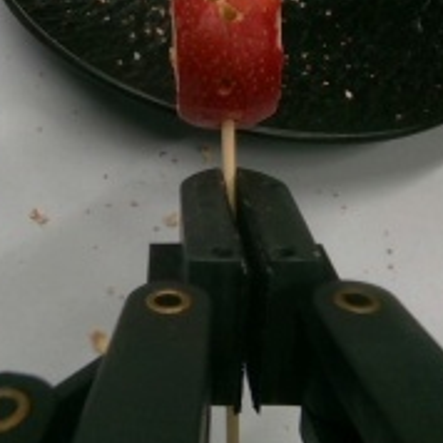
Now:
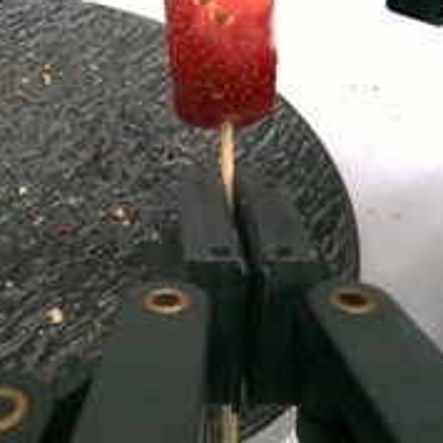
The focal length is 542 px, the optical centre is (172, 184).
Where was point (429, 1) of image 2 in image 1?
out of view
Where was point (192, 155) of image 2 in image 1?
out of view
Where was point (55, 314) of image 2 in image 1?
hidden
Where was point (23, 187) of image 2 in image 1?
out of view
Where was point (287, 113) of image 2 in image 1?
out of view
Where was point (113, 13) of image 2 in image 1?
out of view
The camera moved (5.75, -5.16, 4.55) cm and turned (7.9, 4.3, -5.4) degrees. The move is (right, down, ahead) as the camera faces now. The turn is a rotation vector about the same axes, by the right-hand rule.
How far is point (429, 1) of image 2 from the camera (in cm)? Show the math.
Same point in image 1: out of view, so can't triangulate
Depth by eye ≈ 15.2 cm
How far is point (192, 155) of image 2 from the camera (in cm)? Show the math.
Same point in image 1: out of view, so can't triangulate
Depth by eye ≈ 22.1 cm
